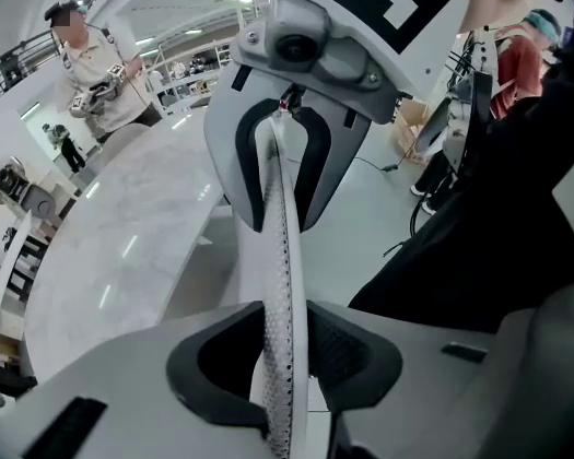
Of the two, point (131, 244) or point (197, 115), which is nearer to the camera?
point (131, 244)

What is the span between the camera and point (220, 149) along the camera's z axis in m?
0.100

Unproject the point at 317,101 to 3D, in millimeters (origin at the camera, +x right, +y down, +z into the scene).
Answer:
(21, -87, 94)

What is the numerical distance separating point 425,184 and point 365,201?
1.810 ft

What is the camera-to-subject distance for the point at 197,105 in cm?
171.7

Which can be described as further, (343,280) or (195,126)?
(343,280)

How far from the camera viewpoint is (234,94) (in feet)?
0.293

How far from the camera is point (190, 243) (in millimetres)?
243

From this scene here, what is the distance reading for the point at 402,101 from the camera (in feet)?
4.617

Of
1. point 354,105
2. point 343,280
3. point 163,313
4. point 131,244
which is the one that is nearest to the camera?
point 354,105

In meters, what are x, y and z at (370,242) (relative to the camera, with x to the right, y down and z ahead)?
(0.547, 0.086, 1.032)

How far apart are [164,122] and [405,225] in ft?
5.320

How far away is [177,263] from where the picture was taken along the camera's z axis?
0.223 meters

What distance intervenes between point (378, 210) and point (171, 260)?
1.276 metres

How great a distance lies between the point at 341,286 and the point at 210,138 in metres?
0.972

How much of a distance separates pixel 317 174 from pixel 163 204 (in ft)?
1.086

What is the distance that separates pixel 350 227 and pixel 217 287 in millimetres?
894

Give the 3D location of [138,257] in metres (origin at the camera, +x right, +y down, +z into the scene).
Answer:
(-0.261, 0.053, 0.230)

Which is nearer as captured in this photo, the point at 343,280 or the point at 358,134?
the point at 358,134

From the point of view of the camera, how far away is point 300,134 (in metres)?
1.772

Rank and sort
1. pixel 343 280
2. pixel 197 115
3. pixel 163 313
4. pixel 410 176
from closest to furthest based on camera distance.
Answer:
1. pixel 163 313
2. pixel 197 115
3. pixel 343 280
4. pixel 410 176

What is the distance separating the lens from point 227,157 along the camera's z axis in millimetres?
103

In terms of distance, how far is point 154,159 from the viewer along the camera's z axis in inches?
16.04
